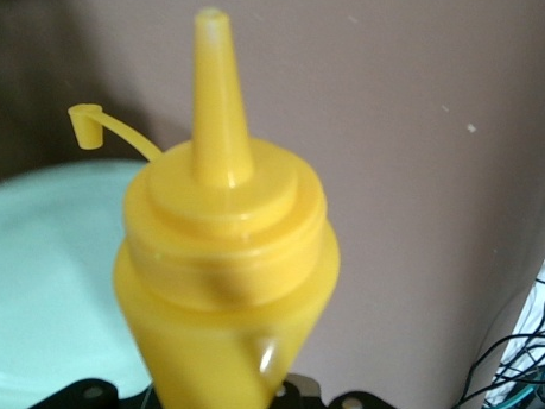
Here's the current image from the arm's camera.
Q1. Distance from camera: which is greater, point (362, 139) or point (346, 263)? Tell me briefly.
A1. Point (346, 263) is the more distant one.

Q2. What is the range offset of point (517, 10) behind point (135, 42)? A rough figure will do. Tell me briefly.
A2. Point (517, 10) sits 8 cm further back.

Q3. is point (505, 303) closer than 100 cm to the camera
Return a boolean.
A3. True

Q4. Point (462, 303) vs point (442, 117): is the first one nearer the camera? Return a boolean.
A4. False

Q5. Length of the straight line joining point (462, 303) and point (517, 10)? A rough figure will do. Tell me briefly.
A5. Looks like 31 cm.

